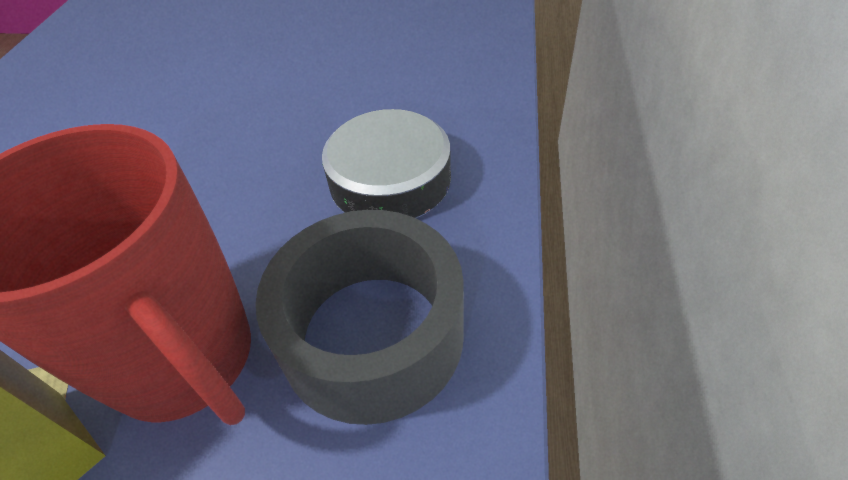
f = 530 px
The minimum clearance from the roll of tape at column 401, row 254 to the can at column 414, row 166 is 1.1 in.
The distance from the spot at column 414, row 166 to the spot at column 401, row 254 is 2.6 in.
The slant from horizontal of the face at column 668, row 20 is 90°.
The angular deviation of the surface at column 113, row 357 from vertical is 2°.
